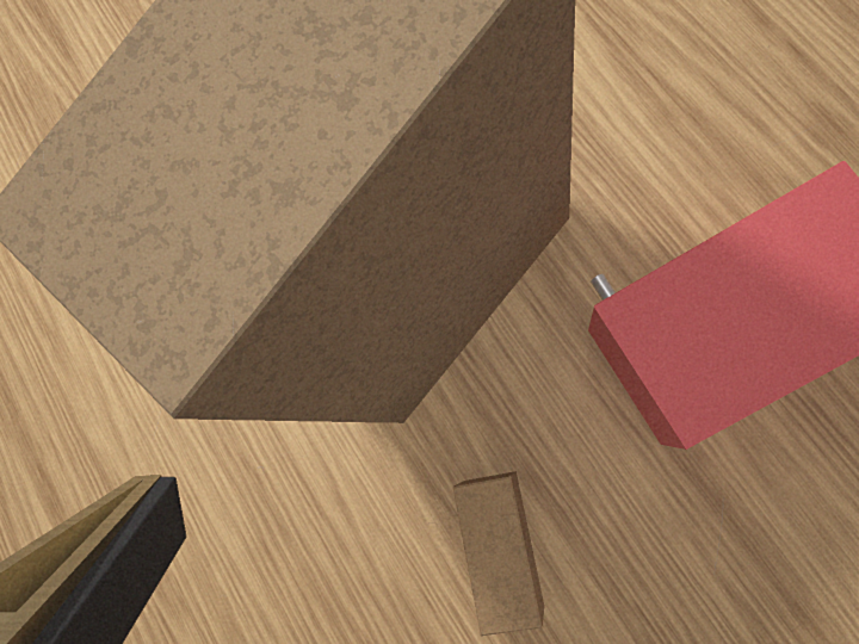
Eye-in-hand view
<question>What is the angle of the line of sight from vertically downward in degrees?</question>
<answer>About 16°</answer>
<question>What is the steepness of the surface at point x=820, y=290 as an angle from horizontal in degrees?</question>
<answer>About 0°</answer>
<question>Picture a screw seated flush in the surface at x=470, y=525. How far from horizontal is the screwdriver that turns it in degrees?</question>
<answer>About 90°</answer>
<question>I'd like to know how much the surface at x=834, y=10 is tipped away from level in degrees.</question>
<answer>About 0°</answer>
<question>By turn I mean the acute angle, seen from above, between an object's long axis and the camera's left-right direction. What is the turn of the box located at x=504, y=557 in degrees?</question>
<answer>About 79°</answer>
